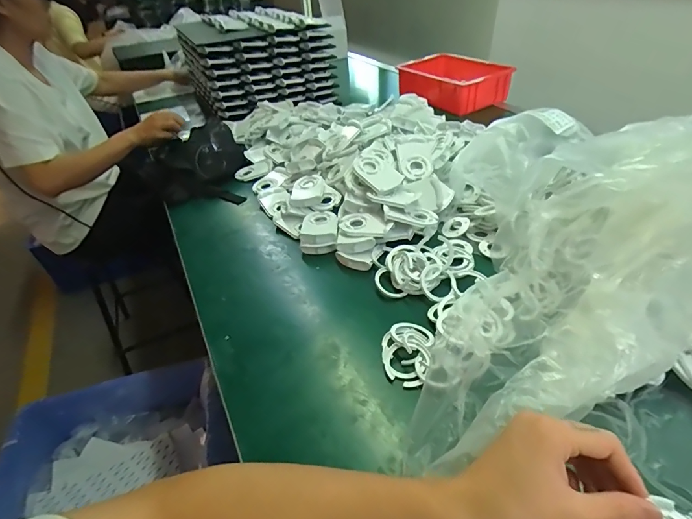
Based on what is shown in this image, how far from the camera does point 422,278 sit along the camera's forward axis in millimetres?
496

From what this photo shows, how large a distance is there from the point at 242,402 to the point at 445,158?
1.694ft

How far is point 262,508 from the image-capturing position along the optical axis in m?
0.276

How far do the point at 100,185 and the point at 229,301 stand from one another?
0.744 m

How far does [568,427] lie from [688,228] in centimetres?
27.1

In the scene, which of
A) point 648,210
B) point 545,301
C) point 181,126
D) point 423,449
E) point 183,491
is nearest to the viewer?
point 183,491

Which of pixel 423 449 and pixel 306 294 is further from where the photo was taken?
pixel 306 294

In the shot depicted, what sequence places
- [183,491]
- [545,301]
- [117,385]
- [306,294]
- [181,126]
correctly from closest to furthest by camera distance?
[183,491] < [545,301] < [306,294] < [181,126] < [117,385]

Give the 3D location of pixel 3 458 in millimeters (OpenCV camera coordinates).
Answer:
(-947, 550, 1036)

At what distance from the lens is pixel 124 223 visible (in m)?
1.080

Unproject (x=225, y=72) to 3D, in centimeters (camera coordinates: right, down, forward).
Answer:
(-32.8, -51.0, 102.1)

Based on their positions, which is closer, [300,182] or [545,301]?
[545,301]

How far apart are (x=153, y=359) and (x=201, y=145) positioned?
0.989m

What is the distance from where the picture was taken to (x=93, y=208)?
1.086 metres

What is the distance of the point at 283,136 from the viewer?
881 mm

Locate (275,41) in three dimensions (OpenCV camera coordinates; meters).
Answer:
(-0.189, -0.589, 1.011)

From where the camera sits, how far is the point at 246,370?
0.431 metres

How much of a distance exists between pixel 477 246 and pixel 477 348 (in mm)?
248

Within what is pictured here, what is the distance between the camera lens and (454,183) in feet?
2.050

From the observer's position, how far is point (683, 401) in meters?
0.367

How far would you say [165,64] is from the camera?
5.176 ft

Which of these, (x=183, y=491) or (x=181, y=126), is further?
(x=181, y=126)

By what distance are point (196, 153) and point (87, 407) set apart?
85.3cm
